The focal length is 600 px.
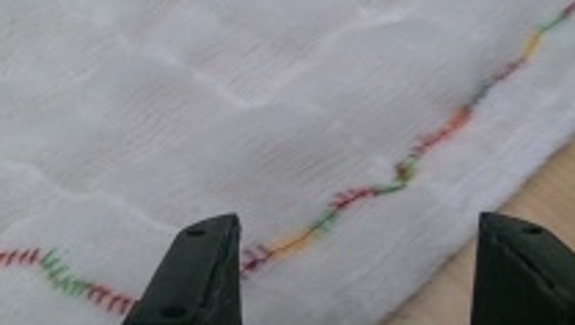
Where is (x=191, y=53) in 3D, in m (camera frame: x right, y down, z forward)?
(-0.026, -0.029, 0.168)

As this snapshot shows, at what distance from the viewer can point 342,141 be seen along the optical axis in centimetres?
16.0

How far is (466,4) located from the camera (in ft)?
0.626

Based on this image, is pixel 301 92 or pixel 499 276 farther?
pixel 301 92

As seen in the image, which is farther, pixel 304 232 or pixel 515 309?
pixel 304 232

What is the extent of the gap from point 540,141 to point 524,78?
0.073ft

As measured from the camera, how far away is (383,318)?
136 millimetres

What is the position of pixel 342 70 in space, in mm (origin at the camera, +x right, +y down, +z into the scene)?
(16, -26, 173)

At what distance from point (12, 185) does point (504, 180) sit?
0.408 ft

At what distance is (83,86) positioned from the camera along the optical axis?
0.156 metres

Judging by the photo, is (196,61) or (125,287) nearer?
(125,287)

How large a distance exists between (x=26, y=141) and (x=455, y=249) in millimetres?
109

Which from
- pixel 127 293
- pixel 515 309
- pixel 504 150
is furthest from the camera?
pixel 504 150

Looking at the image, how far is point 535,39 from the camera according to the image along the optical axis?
0.186 meters

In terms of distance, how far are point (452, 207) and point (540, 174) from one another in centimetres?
2.9

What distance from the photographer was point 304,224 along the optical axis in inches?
5.79

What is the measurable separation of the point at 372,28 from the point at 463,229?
0.068 m

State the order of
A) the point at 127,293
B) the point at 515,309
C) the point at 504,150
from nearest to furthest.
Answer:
the point at 515,309, the point at 127,293, the point at 504,150

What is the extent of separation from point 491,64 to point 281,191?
7.7 centimetres

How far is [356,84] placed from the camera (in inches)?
6.73

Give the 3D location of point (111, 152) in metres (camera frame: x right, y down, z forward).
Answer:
(-0.043, -0.002, 0.150)

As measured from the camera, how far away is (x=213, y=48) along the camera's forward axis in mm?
172

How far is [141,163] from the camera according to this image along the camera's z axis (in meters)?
0.152
